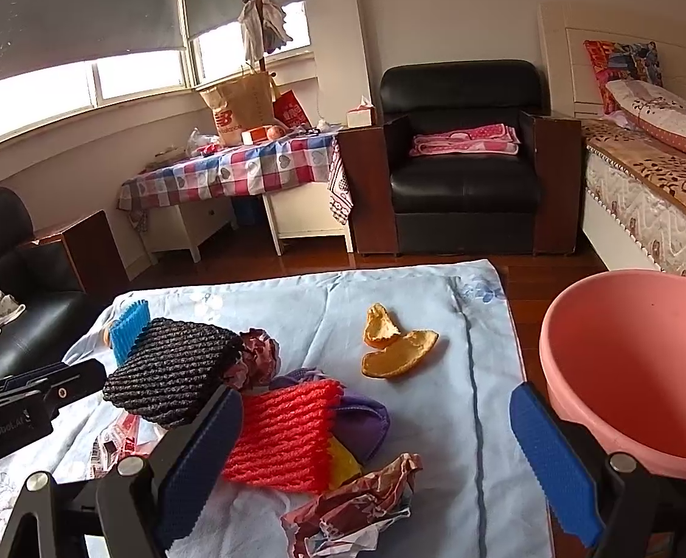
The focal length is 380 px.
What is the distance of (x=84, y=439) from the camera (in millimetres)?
260

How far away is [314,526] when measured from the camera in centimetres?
16.7

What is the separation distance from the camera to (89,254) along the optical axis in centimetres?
94.5

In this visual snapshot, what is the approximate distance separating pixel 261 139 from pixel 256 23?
0.691 meters

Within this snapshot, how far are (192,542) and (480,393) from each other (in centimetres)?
21.7

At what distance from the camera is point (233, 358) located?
0.232m

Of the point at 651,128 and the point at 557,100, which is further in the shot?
the point at 557,100

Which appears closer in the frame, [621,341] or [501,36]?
[621,341]

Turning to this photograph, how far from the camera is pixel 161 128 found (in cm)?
199.2

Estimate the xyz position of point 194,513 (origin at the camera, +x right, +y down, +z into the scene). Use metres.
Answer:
(-0.037, 0.055, 0.072)

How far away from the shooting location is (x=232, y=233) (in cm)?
216.2

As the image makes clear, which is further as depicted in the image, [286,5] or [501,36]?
[286,5]

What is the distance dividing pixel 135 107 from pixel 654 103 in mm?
2523

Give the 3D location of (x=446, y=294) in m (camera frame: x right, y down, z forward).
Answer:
(0.095, 0.014, 0.337)

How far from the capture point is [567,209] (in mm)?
1189

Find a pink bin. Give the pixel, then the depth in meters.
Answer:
[661, 373], 0.272 meters

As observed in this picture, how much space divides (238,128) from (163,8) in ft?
4.127

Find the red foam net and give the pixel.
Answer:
(284, 440)

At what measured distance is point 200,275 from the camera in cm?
176.5

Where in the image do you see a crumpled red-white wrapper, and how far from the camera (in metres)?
(351, 513), 0.166 metres
